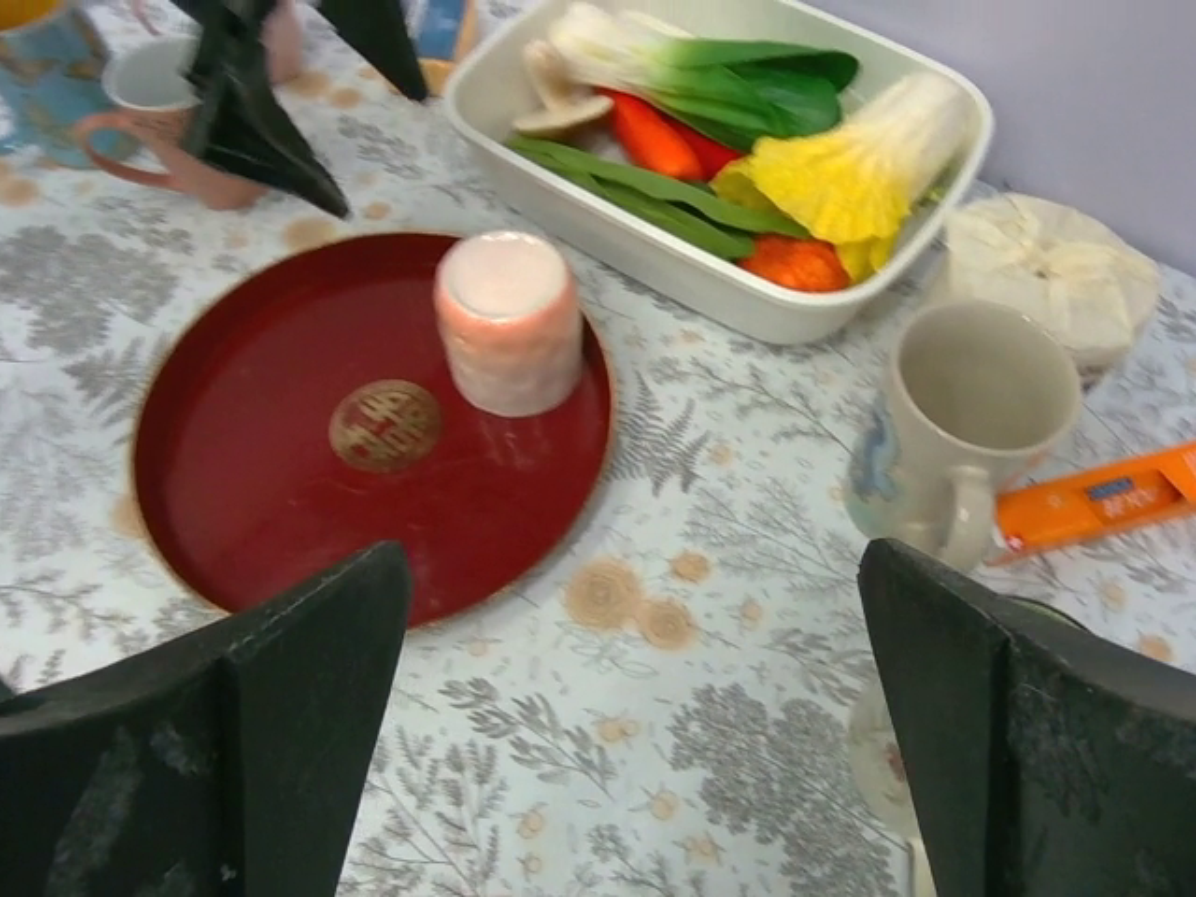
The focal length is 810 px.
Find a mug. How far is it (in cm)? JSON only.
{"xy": [507, 324], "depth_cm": 46.2}
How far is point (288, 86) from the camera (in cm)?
69.8
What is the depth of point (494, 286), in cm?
47.2
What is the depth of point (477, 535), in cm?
49.1
